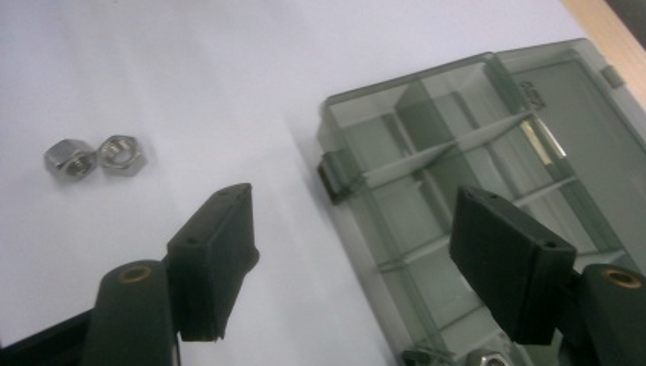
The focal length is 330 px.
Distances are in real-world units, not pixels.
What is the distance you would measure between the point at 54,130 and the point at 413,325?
23.3cm

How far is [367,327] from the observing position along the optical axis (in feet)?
0.621

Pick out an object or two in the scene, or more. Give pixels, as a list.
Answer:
- metal nut (485, 359)

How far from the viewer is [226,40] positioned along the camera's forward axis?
0.234 meters

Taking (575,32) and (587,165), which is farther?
(575,32)

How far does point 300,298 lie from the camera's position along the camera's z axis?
18.8 centimetres

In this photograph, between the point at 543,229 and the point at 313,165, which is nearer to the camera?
the point at 543,229

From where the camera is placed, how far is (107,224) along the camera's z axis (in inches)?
7.17

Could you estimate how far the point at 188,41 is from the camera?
0.228 meters

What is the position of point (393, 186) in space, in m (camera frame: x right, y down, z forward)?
(0.048, 0.002, 0.219)

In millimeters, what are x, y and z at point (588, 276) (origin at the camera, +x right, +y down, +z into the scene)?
(52, 18, 64)

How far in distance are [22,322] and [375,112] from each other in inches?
8.95

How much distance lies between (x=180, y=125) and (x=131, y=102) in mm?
34

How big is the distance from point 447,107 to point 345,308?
0.162 m

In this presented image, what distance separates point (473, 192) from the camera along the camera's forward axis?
0.304 ft

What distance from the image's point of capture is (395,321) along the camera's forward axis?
192 millimetres

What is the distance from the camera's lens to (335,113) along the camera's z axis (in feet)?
0.660

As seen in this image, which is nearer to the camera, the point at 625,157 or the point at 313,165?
the point at 313,165
